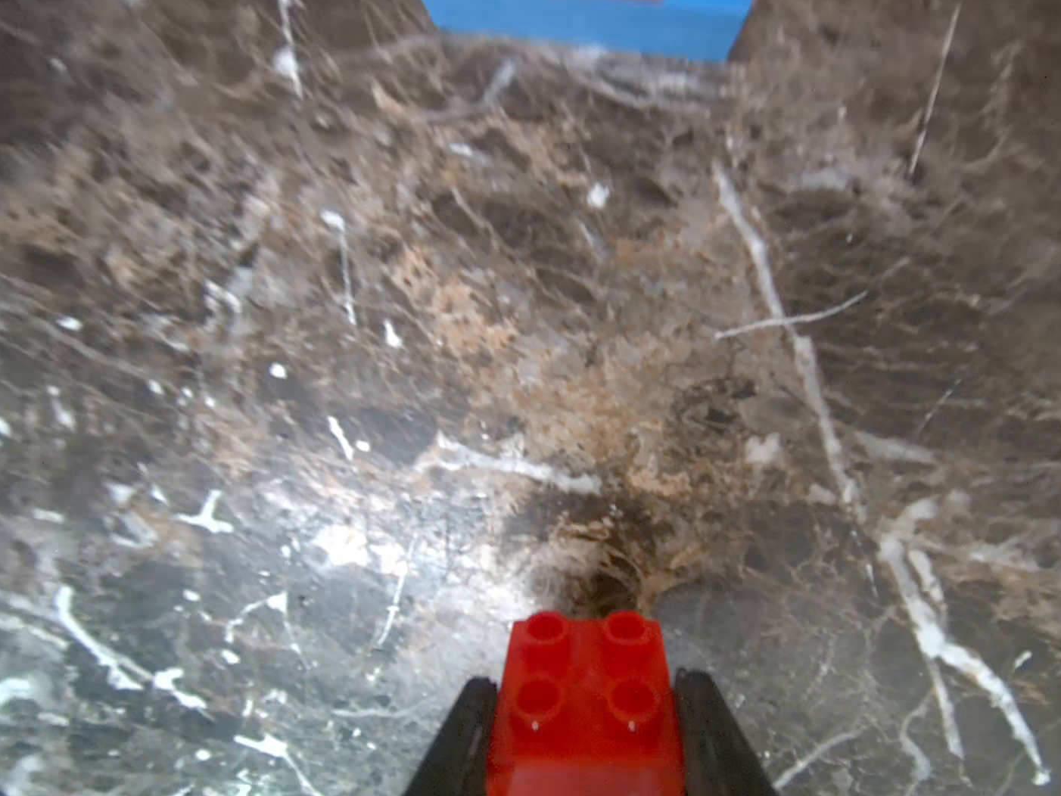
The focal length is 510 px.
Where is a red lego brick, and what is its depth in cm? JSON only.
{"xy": [583, 782], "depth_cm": 7.8}
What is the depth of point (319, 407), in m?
0.126
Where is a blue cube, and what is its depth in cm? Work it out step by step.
Pixel: (684, 23)
Opposite edges: (428, 11), (748, 11)
Apparent size = 748 − 428 = 320 px
Actual size ≈ 6.4 cm
Distance from the camera = focal length × actual size / apparent size = 510 × 6.4 / 320 = 10.2 cm
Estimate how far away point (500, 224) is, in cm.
11.8
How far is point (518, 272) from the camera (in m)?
0.120
